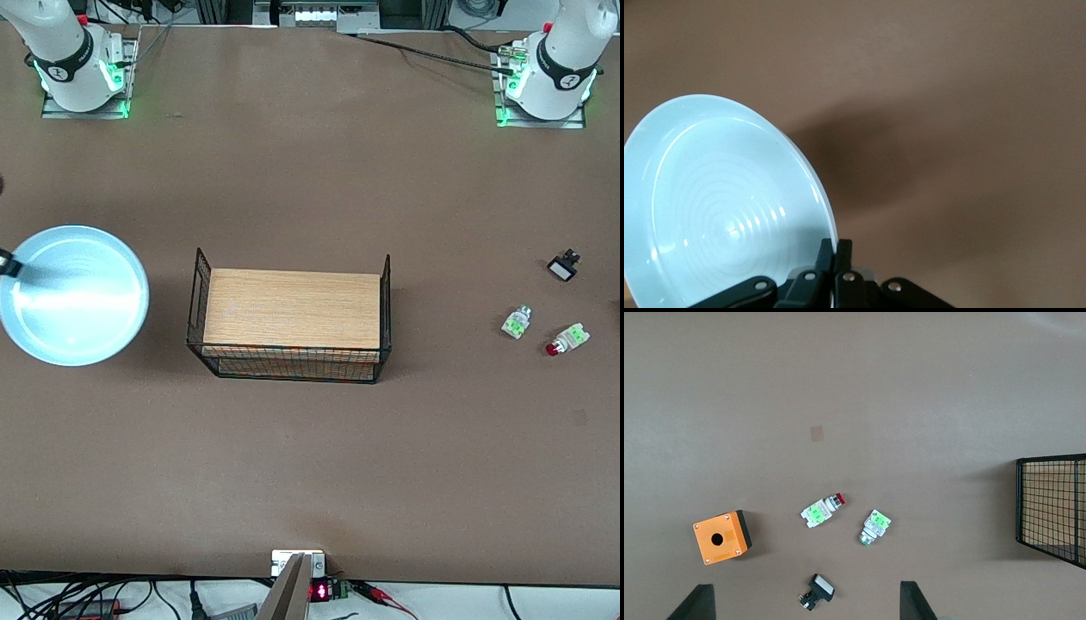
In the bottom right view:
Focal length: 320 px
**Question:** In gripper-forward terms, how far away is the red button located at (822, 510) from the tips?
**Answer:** 0.417 m.

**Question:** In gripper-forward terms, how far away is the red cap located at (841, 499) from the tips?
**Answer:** 0.420 m.

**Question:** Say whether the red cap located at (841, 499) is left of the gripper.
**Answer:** No.

